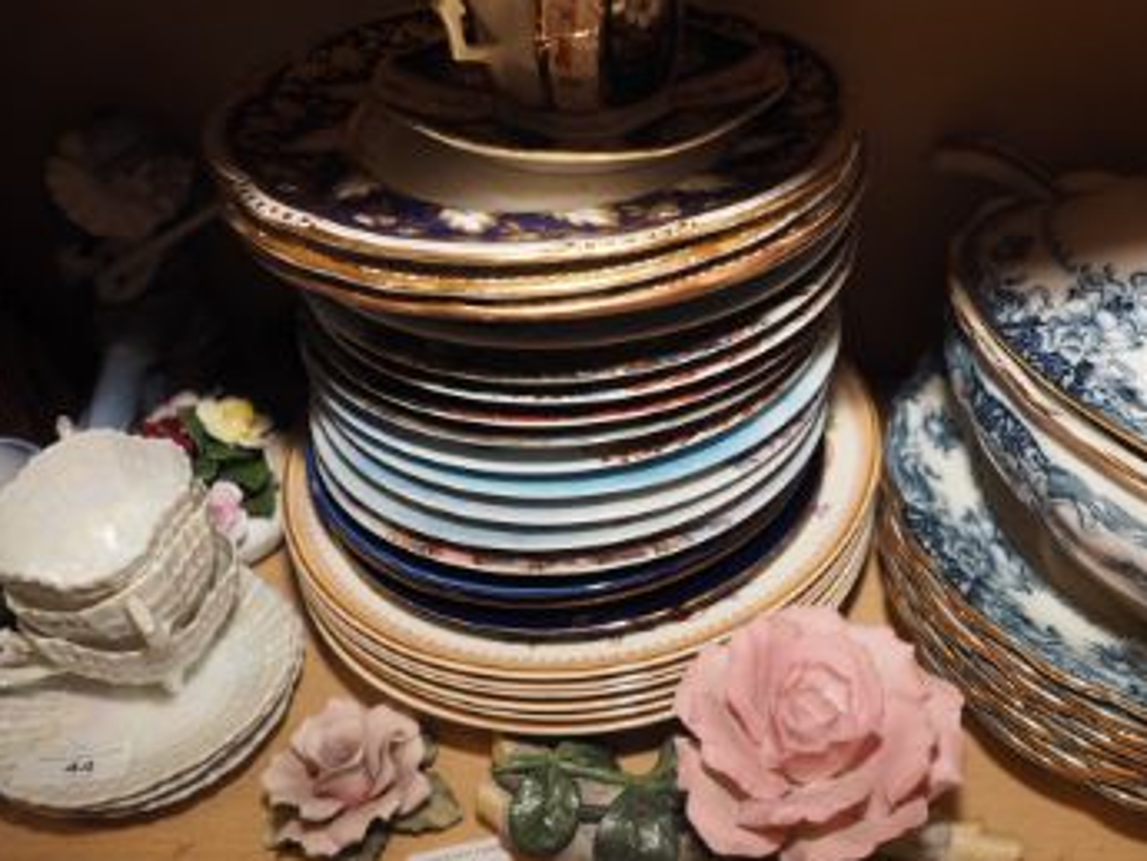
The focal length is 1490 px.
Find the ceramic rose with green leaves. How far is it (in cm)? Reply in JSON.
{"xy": [759, 776], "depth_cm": 50.6}
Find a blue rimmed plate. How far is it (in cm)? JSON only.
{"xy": [374, 217], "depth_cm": 49.5}
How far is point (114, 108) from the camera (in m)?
0.66
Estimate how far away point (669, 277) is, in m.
0.49
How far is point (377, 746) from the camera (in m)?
0.56
